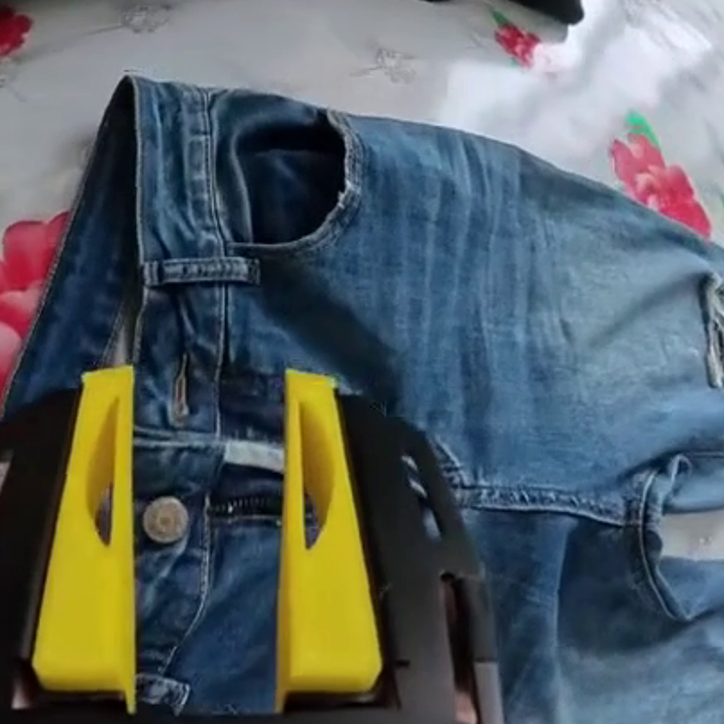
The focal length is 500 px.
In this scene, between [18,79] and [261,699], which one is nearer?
[261,699]

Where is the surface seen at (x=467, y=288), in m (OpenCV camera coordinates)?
(0.066, -0.045, 0.314)

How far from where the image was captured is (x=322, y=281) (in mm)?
272

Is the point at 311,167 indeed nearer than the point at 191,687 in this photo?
No

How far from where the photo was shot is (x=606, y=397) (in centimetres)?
36.1

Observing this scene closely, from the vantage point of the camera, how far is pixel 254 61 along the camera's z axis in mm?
339

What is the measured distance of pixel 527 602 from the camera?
0.284 metres

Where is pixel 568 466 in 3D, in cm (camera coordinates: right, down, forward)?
(13.9, 6.6, 32.5)

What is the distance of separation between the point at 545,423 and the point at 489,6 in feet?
1.446

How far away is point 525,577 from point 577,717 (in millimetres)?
129

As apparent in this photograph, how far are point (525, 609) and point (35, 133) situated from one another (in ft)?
1.416

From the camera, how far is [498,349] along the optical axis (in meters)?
0.321

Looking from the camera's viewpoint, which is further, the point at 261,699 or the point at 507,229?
the point at 507,229

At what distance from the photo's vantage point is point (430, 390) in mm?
290

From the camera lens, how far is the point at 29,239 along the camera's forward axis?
24.8cm

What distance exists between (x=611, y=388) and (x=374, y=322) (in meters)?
0.205

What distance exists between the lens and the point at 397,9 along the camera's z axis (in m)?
0.417
